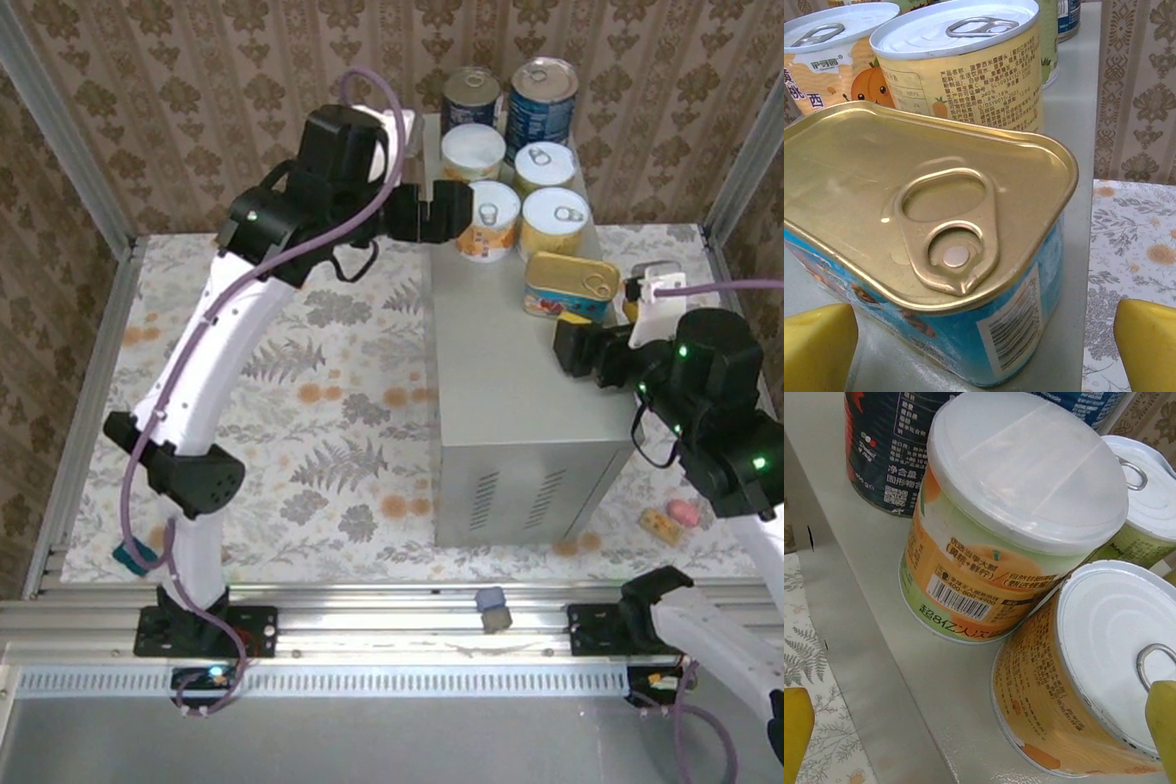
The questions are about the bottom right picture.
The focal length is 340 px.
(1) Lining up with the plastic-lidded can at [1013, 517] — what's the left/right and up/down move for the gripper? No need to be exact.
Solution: 0.01 metres right and 0.05 metres up
